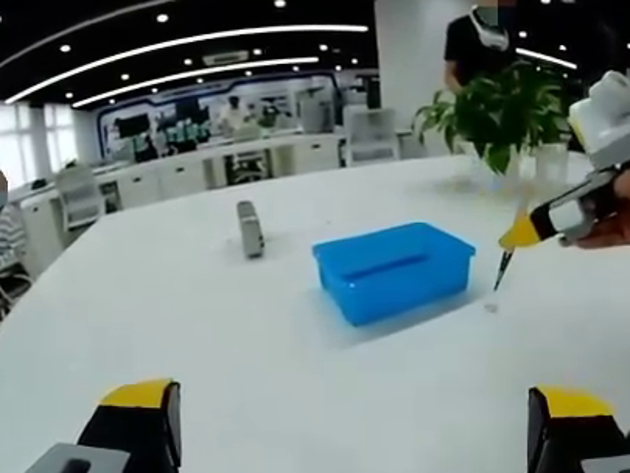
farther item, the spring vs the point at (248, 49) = spring not visible
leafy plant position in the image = (503, 111)
